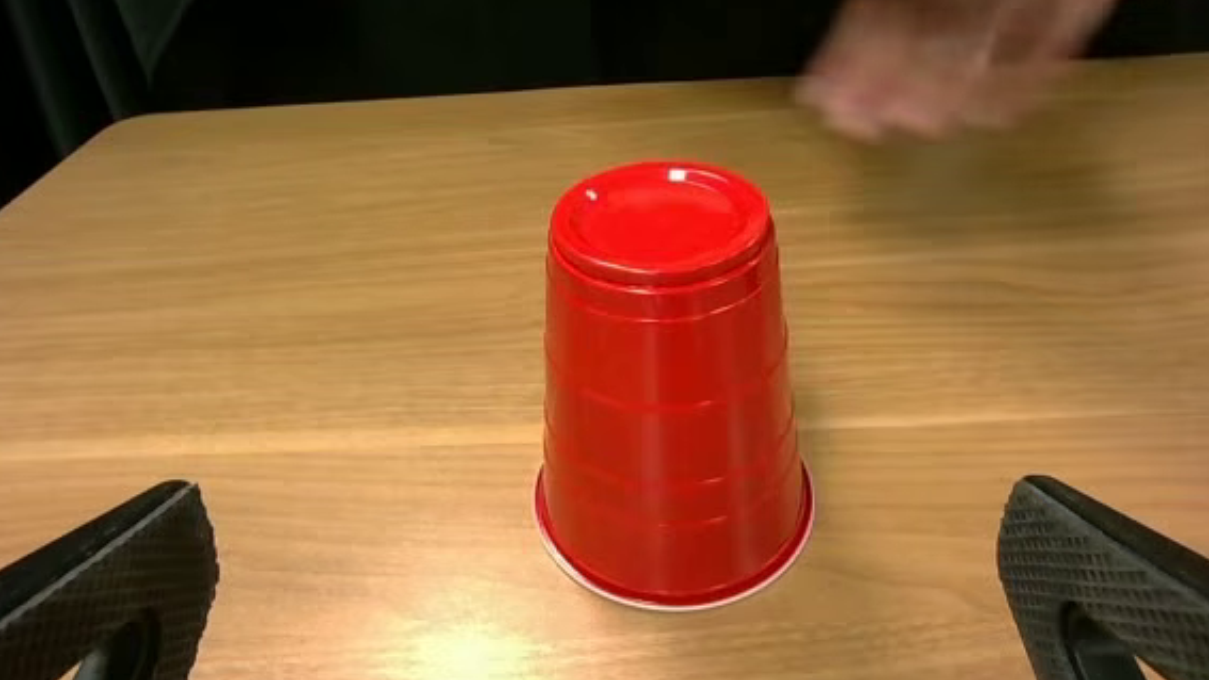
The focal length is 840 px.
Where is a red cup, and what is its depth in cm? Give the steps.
Pixel: (672, 497)
Opposite edges: (626, 168), (688, 609)
Span in the image = √((688 - 626)² + (609 - 168)²) = 445 px
Real span ≈ 13.3 cm
Depth = focal length · real span / span in the image = 840 · 13.3 / 445 = 25.1 cm
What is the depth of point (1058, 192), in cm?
44.1
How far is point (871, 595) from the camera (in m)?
0.251
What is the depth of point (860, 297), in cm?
37.7
